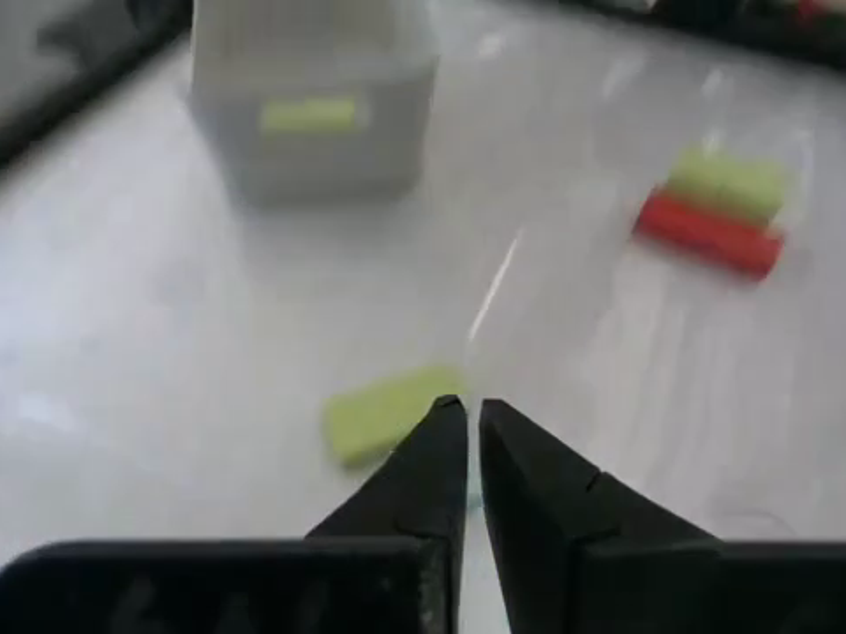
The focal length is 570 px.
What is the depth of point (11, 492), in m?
0.234
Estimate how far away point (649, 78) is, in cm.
39.8
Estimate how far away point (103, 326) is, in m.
0.282
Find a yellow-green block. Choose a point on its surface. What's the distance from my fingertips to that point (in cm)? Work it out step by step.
Where the fingertips would meet: at (475, 422), depth ~ 11.0 cm
Yellow-green block: at (390, 414), depth ~ 24.7 cm
Forward = object depth - fingertip depth = 24.7 - 11.0 = 13.7 cm
Right of the fingertips ~ -2.4 cm
Down from the fingertips ~ 2.1 cm
Total distance = sqrt(forward**2 + right**2 + down**2) = sqrt(13.7**2 + (-2.4)**2 + 2.1**2) = 14.1 cm
